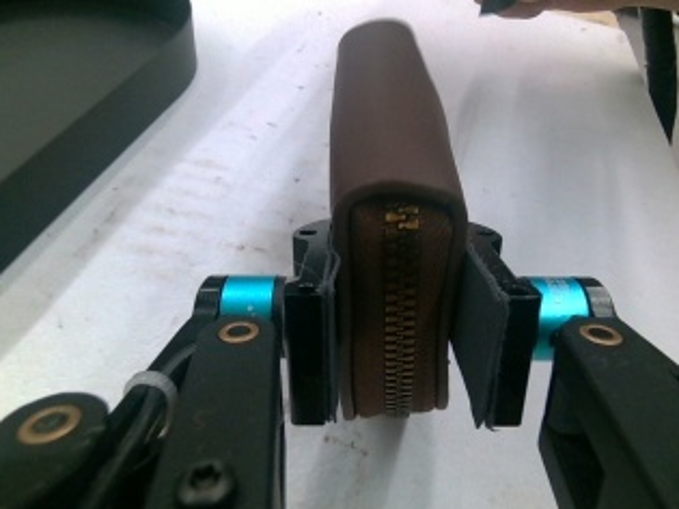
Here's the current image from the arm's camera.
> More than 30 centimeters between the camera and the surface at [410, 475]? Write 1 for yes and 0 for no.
0
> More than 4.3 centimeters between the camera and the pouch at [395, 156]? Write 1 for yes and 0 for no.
1
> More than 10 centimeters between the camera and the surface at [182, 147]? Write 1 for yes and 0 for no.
1
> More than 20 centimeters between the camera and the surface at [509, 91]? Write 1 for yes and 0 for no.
1
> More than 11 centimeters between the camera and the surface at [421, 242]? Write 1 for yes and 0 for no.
0
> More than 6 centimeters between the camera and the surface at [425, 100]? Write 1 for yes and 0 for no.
1
